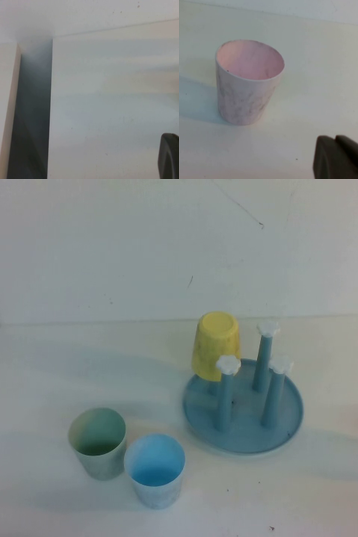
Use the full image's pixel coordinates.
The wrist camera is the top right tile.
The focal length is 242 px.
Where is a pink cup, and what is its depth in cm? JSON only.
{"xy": [248, 81], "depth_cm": 24.2}
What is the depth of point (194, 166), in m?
0.253
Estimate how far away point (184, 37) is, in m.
0.448
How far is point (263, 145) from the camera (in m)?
0.285
